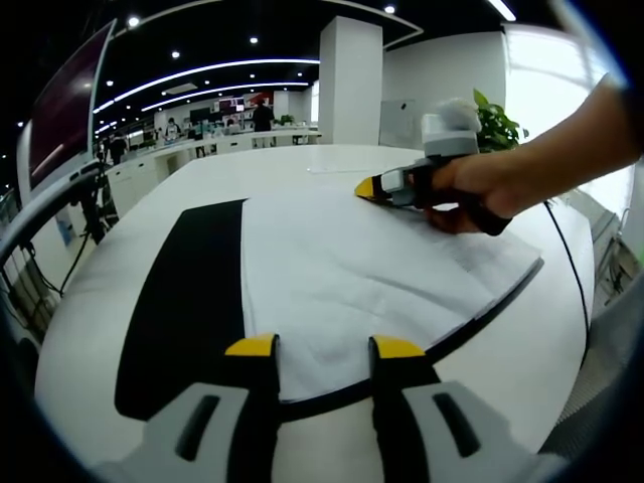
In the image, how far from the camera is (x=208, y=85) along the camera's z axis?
429.4 centimetres

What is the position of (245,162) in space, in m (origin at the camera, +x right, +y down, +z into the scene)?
(-0.262, -0.260, 0.629)

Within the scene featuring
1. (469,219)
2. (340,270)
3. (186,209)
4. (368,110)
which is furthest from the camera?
(368,110)

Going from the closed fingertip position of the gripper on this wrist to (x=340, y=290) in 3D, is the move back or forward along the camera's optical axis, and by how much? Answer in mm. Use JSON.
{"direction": "forward", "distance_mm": 41}

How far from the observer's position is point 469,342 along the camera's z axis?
0.113m

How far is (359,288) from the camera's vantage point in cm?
15.8

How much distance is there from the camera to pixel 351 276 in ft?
0.556

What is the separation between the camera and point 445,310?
131mm

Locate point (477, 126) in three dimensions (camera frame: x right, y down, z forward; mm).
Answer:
(174, -131, 167)

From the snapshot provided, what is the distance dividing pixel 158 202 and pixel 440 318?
1.664 ft

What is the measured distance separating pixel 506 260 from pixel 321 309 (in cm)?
21.3

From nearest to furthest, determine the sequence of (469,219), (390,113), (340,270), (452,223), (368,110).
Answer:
(340,270)
(469,219)
(452,223)
(368,110)
(390,113)

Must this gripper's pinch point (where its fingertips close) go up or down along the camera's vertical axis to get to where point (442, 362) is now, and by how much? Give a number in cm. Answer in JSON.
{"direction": "down", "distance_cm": 1.9}

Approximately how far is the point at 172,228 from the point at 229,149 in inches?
82.26

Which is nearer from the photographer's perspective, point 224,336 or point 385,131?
point 224,336

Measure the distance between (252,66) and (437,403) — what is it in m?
6.559

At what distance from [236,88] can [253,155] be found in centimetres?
644.6

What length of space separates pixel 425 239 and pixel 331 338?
0.151 m

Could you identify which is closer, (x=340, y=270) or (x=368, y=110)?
(x=340, y=270)

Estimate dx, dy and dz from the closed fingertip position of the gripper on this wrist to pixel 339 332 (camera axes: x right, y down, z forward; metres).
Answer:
(0.006, -0.001, 0.009)

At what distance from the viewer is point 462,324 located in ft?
0.394

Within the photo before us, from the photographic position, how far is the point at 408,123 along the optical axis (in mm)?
2717

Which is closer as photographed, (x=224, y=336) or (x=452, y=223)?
(x=224, y=336)

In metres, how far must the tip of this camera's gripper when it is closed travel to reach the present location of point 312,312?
0.028

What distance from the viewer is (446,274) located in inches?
6.44

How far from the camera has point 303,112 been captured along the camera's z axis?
20.233 ft

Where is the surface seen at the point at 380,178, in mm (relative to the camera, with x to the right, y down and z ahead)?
(72, -81, 258)
